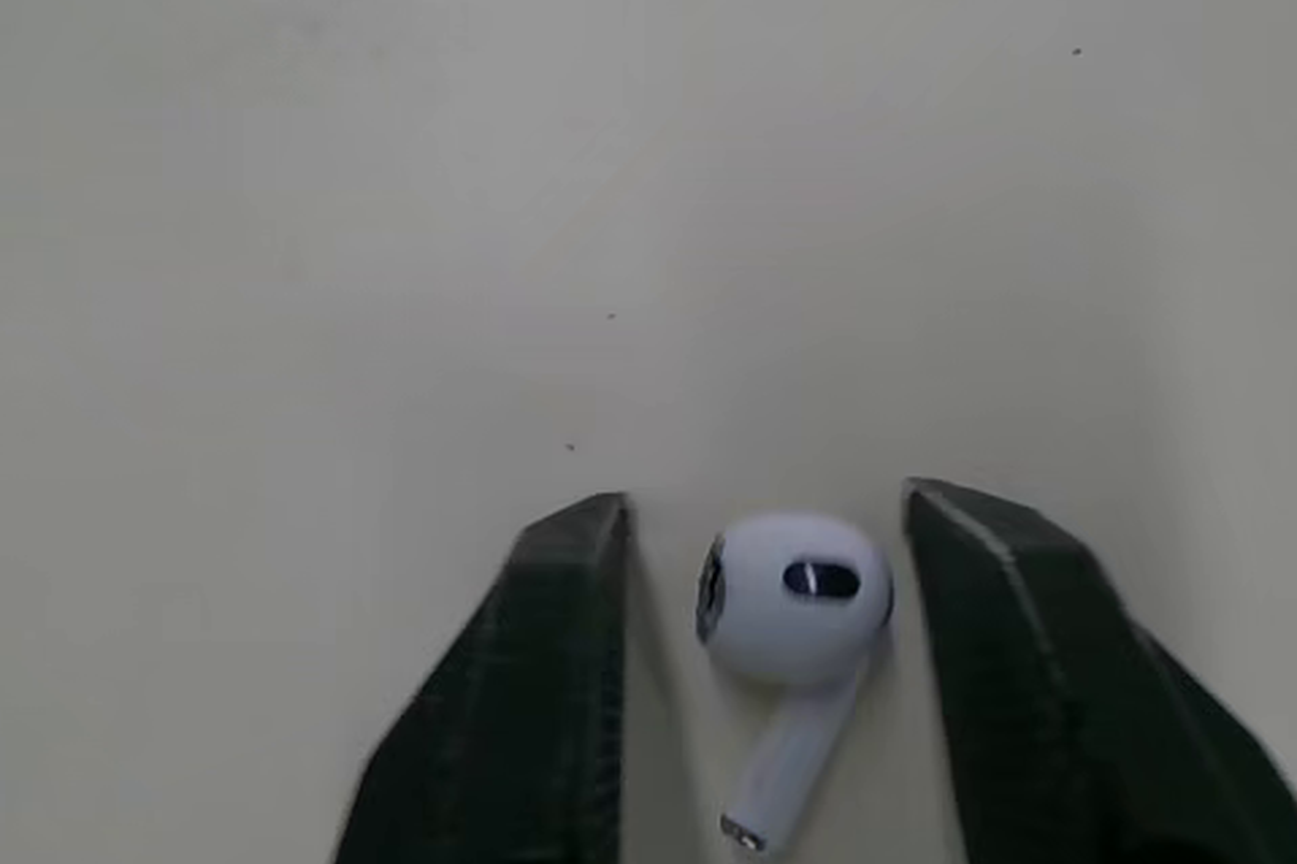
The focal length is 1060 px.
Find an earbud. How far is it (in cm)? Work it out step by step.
Location: (794, 608)
Opposite edges: (707, 648), (851, 710)
Size in the image = sqrt((851 - 707)^2 + (710 - 648)^2) = 157 px
True size: about 1.5 cm
Distance = focal length * true size / size in the image = 1060 * 1.5 / 157 = 10.1 cm
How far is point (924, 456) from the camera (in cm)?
10.5
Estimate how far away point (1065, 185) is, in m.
0.107
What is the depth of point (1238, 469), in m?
0.107
